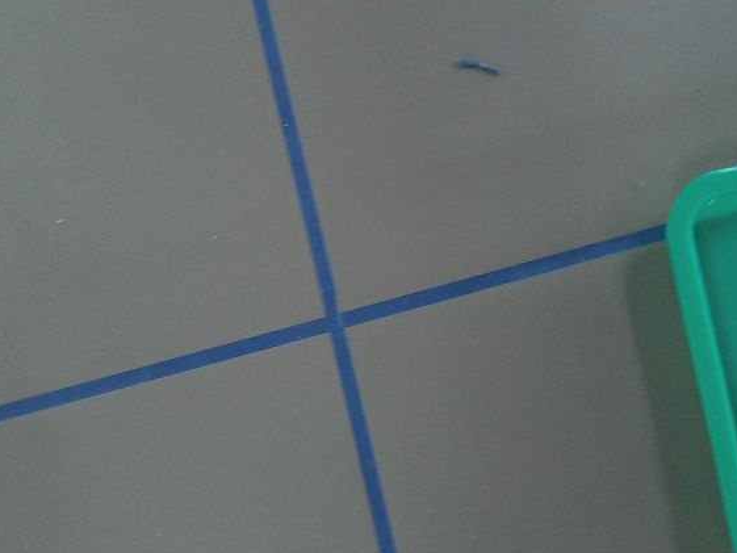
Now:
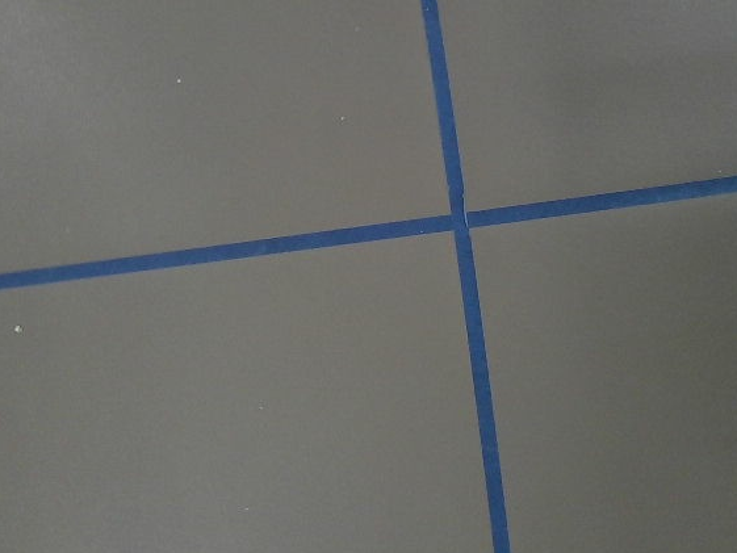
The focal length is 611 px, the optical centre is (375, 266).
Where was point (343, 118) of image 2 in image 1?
[212, 238]
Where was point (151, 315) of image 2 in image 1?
[48, 452]
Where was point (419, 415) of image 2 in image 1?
[318, 521]
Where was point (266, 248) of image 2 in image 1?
[152, 372]
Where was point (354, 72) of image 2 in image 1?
[218, 193]
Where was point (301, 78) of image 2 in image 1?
[169, 204]
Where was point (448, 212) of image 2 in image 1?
[322, 314]
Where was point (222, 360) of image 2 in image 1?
[120, 488]
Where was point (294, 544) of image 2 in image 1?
out of view
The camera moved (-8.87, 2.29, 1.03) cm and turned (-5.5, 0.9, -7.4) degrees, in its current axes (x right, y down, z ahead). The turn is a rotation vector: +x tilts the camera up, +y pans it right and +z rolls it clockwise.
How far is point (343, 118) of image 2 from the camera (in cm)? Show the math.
In image 1: (212, 238)
Lens distortion: small
Without the rotation = (212, 238) rotated by (5.5, -0.9, 7.4) degrees = (209, 157)
Parallax in x = 209 - 343 = -134 px
Pixels from centre = 209 - 375 = -166 px
Depth = (focal length * move right - pixels from centre * move ahead) / parallax = (611 * (-8.87) - (-166) * 1.03) / (-134) = (-5419.57 - (-170.98)) / (-134) = -5248.59 / (-134) = 39.2 cm
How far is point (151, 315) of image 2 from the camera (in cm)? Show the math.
In image 1: (48, 452)
Lens distortion: small
Without the rotation = (48, 452) rotated by (5.5, -0.9, 7.4) degrees = (25, 348)
Parallax in x = 25 - 151 = -126 px
Pixels from centre = 25 - 375 = -350 px
Depth = (focal length * move right - pixels from centre * move ahead) / parallax = (611 * (-8.87) - (-350) * 1.03) / (-126) = (-5419.57 - (-360.5)) / (-126) = -5059.07 / (-126) = 40.2 cm
